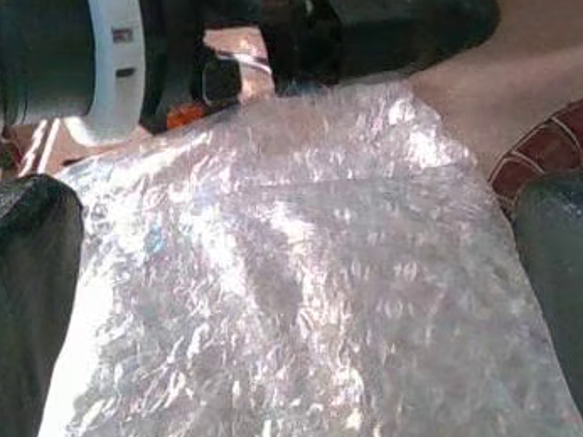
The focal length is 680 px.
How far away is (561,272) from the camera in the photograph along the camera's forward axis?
0.288ft

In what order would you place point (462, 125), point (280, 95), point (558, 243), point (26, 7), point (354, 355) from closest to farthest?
point (558, 243) < point (354, 355) < point (26, 7) < point (280, 95) < point (462, 125)

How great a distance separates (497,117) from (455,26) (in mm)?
49

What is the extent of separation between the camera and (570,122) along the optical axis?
22.5 centimetres

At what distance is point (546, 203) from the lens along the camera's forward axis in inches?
3.57

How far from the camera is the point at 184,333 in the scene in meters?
0.13

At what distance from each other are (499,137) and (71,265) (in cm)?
16.7

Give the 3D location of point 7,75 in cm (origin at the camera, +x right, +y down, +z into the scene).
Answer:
(-6.5, -3.3, 15.0)

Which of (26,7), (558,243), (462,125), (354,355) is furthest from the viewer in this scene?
(462,125)

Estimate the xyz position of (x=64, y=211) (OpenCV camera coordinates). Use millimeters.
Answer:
(-31, -1, 90)

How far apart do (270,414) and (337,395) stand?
1.1 cm

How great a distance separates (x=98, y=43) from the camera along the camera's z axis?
0.522 feet

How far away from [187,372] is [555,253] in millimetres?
65

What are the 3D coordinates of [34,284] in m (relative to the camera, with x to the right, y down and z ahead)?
(-0.030, 0.008, 0.078)

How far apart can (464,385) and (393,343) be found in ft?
0.05

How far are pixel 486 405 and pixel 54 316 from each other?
0.211 feet

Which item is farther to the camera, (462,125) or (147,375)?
(462,125)

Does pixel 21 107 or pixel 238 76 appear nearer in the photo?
pixel 21 107

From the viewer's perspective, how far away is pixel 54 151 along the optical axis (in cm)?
28.5

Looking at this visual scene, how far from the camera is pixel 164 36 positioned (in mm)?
166

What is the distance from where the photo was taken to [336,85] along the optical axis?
17.9cm

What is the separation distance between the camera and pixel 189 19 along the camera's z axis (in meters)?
0.17

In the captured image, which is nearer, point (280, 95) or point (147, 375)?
point (147, 375)
